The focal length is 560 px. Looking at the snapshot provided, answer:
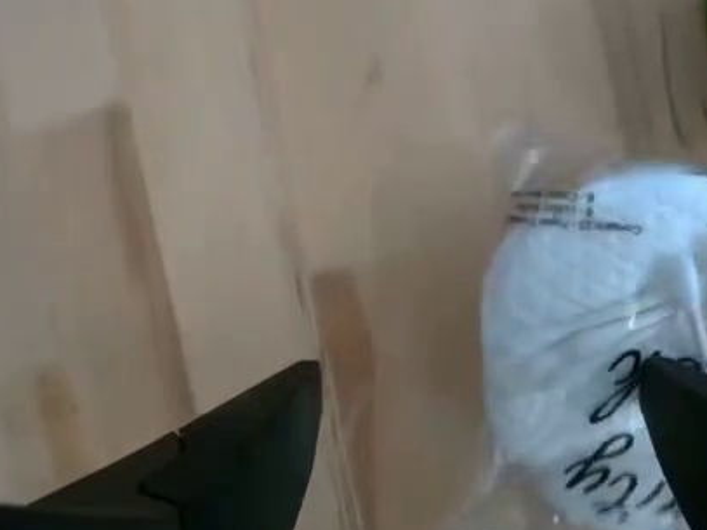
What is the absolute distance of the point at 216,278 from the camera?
0.16m

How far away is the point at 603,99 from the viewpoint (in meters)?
0.12

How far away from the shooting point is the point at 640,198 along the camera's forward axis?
9.5 cm

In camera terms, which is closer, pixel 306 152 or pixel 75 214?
pixel 306 152

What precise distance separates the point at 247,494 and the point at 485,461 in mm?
79

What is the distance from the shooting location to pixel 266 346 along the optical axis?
156mm

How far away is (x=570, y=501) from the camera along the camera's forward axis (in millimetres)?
106

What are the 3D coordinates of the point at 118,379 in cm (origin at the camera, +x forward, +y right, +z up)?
(17.7, -6.8, -3.4)

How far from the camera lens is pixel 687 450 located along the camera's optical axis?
0.08 meters

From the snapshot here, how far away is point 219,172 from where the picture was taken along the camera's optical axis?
0.16 m

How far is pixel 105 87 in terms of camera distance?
0.554 ft

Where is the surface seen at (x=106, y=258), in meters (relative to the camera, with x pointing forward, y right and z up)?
(0.174, -0.070, 0.002)

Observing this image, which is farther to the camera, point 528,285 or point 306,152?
point 306,152

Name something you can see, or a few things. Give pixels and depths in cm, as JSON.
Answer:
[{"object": "cotton-swab packet", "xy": [688, 344], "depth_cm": 9.6}]

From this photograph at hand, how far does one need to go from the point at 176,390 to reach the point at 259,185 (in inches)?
2.54

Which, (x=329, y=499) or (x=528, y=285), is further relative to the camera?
(x=329, y=499)

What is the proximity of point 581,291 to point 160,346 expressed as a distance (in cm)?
12.1

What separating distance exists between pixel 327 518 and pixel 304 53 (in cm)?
12.3
